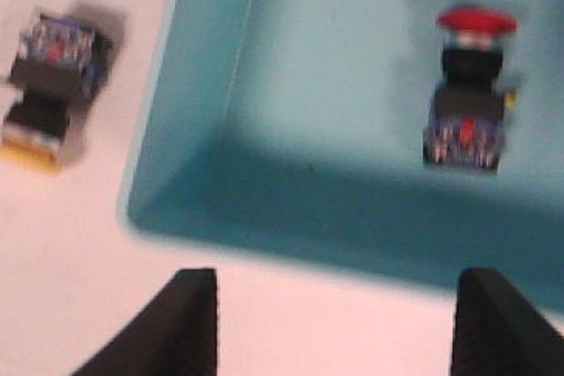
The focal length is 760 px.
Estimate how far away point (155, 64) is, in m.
0.296
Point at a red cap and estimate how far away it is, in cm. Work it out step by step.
Location: (474, 19)
Edge pixels: (442, 13), (516, 27)
Size in pixels = sqrt((516 - 442)^2 + (27 - 13)^2) = 75 px
Physical size ≈ 3.7 cm
Depth = focal length * physical size / size in pixels = 760 * 3.7 / 75 = 37.5 cm
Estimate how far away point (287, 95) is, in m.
0.397
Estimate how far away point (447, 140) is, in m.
0.363
